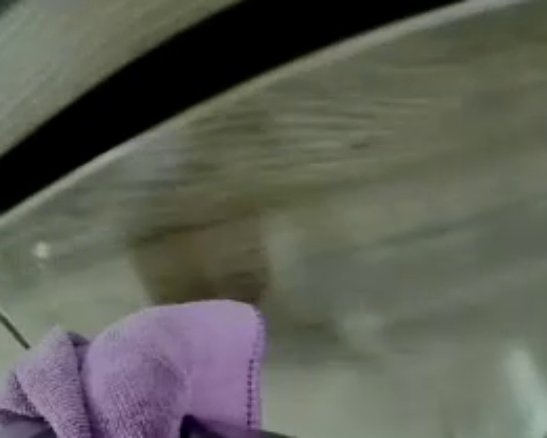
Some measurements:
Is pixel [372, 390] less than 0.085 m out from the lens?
nope
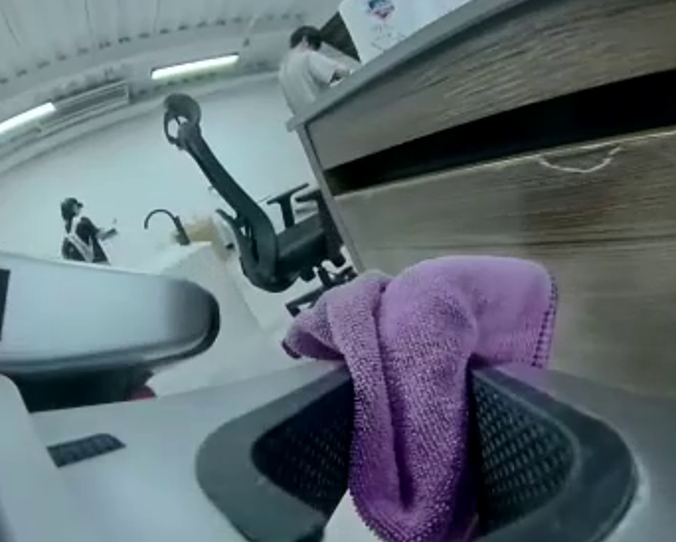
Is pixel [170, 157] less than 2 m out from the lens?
nope
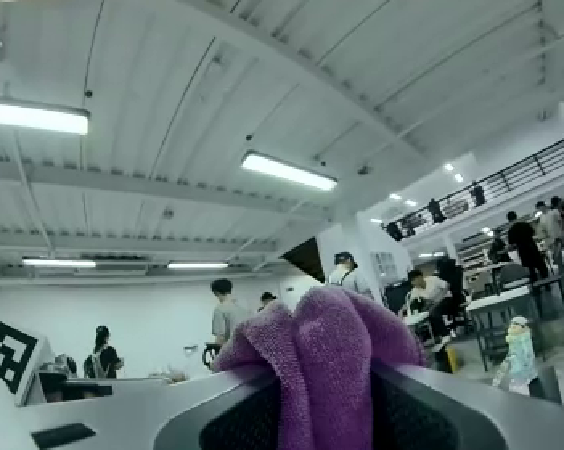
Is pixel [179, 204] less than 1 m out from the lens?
nope
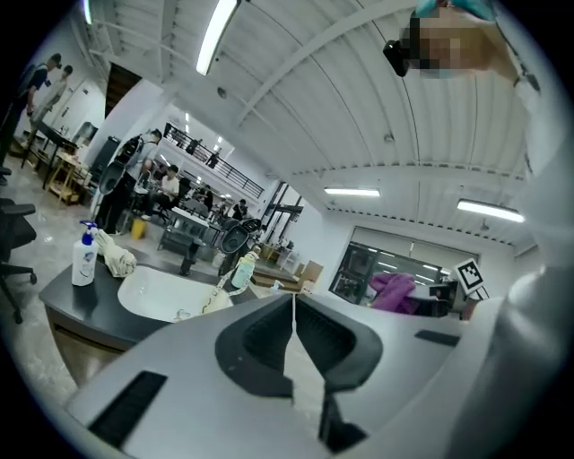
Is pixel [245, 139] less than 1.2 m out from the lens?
nope
